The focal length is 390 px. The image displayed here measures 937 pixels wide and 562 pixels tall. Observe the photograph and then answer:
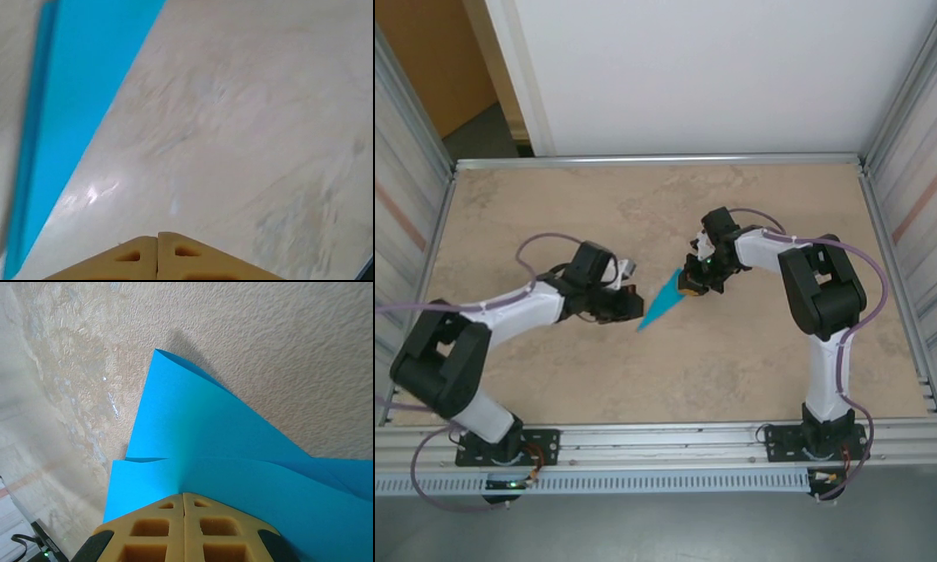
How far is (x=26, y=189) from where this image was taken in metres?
0.13

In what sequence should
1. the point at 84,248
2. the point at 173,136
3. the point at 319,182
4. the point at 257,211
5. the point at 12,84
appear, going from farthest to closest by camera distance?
the point at 319,182 → the point at 257,211 → the point at 173,136 → the point at 84,248 → the point at 12,84

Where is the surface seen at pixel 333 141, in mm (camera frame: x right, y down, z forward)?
(109, 1, 300)

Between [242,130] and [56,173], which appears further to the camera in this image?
[242,130]

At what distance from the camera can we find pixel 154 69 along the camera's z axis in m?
0.17

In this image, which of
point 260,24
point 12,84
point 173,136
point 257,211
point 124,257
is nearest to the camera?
point 124,257

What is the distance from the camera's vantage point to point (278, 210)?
0.849 ft

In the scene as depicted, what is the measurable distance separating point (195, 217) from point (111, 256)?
0.406 ft

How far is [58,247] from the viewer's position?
0.15 meters

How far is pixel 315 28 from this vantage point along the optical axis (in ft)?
0.84

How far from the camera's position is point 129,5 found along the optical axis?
14.8 cm

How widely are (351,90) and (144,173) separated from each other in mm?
208

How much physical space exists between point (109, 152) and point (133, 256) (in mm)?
78

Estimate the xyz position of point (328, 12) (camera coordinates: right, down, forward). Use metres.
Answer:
(0.097, -0.088, 0.266)

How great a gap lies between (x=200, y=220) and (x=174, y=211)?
0.02 meters

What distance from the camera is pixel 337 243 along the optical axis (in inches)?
13.14

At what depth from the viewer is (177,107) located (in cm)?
17.9

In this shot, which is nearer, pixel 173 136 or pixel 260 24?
pixel 173 136

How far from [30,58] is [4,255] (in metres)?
0.07

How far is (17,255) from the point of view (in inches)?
5.21

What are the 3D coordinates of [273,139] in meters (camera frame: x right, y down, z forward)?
(0.053, -0.001, 0.241)

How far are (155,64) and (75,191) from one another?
0.06 m
